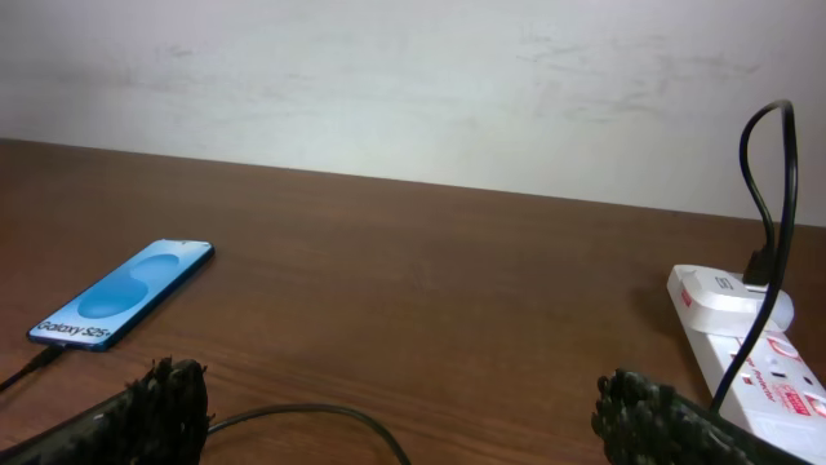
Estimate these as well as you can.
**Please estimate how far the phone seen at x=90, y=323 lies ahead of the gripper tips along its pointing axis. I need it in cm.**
20.9 cm.

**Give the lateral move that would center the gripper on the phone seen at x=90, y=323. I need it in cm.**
26.7 cm to the left.

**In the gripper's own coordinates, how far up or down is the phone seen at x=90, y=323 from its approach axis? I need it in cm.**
14.3 cm down.

